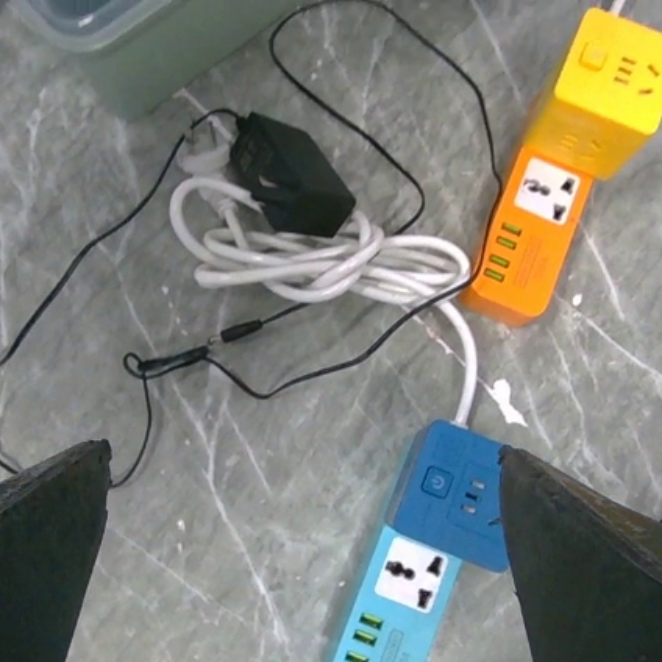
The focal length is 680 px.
Which word wrongly describes where the blue power strip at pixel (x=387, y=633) is relative to the black adapter, left or right? left
Suppose someone exchanges the positions of the blue power strip and the black adapter; where would the black adapter sit relative to the blue power strip in the photo, right or left? right
